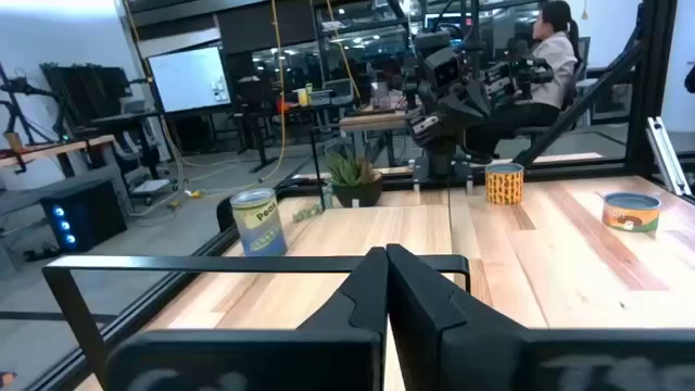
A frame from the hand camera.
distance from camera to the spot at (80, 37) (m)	3.87
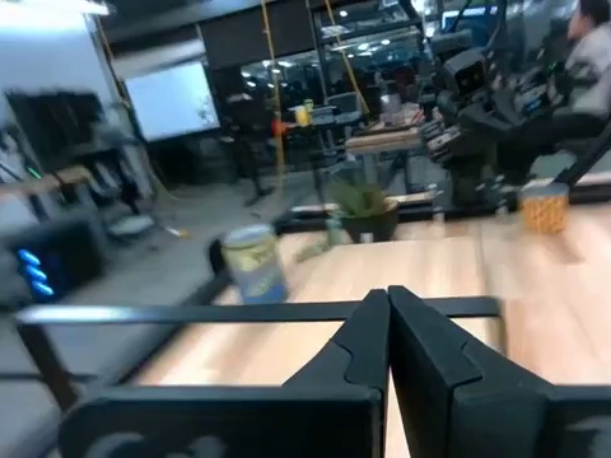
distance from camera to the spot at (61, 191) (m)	3.67
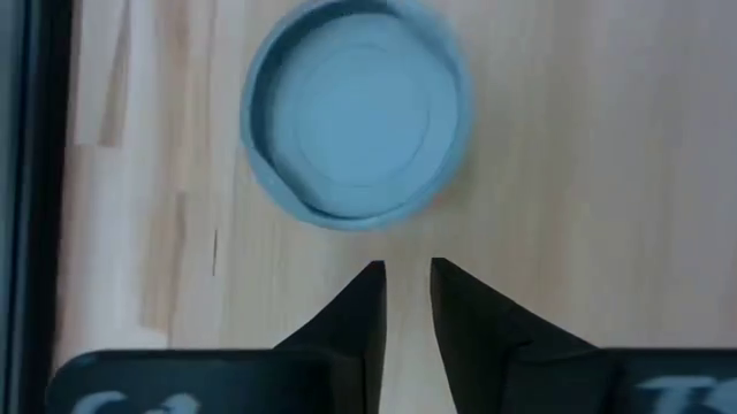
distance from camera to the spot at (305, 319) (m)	0.16
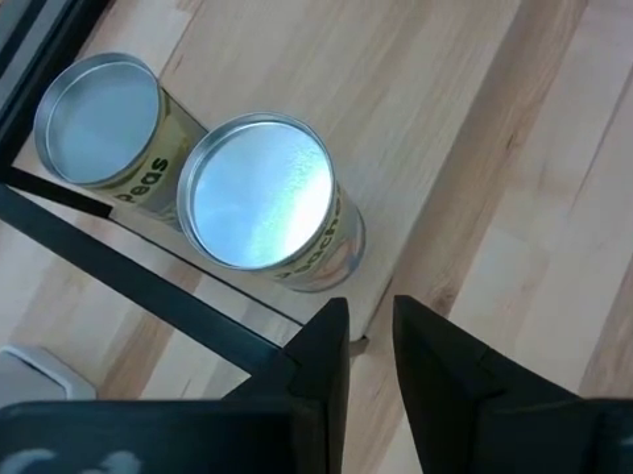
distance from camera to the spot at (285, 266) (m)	0.17
